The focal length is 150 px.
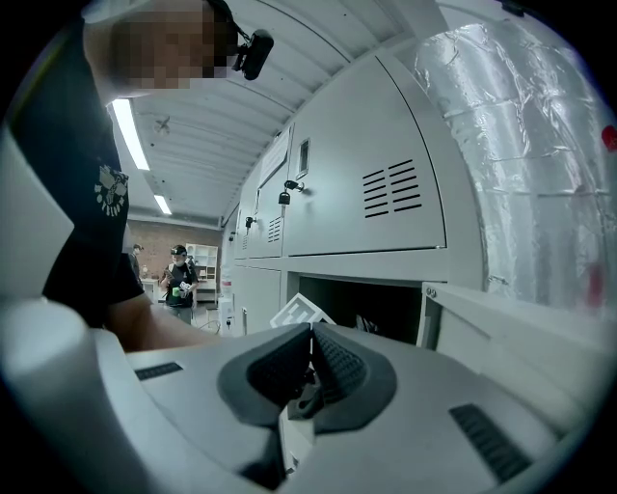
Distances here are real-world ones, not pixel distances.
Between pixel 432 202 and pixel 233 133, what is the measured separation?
7.038 ft

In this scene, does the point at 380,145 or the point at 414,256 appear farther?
the point at 380,145

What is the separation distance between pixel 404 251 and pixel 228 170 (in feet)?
9.152

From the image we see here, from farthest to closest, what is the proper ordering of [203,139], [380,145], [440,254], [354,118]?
1. [203,139]
2. [354,118]
3. [380,145]
4. [440,254]

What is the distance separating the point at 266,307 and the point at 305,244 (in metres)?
0.215

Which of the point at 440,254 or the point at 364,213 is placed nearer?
the point at 440,254

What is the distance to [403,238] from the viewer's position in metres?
0.133

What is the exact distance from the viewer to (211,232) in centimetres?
398.3

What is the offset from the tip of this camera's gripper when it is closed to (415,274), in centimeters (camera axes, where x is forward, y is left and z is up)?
(1.4, -10.6, 2.9)

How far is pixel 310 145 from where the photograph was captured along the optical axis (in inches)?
11.23

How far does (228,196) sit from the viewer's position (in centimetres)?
296.8

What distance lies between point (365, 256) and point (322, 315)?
0.088 meters

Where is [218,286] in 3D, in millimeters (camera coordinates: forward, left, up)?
(3970, 2820, -1130)

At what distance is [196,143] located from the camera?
1391 millimetres

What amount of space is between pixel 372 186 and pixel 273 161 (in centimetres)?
42.2

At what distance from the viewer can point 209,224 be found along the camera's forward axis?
3852 mm

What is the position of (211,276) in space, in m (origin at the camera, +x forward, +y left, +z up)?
(3.914, 3.010, -0.830)

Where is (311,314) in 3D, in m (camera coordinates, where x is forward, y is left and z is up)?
(0.171, -0.002, -0.080)

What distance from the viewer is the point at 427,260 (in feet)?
0.370

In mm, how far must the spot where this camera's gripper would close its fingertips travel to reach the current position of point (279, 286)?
221

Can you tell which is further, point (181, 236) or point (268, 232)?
point (181, 236)

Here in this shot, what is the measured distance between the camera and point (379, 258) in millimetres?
151

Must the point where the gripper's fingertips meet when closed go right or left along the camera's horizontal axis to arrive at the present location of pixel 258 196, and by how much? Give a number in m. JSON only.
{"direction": "left", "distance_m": 0.189}

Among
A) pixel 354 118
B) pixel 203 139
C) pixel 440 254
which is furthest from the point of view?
pixel 203 139

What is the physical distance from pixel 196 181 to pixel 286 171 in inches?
119.45

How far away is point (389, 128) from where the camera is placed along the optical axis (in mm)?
147

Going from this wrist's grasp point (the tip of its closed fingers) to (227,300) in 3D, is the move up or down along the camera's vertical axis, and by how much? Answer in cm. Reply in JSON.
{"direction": "down", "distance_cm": 69.8}
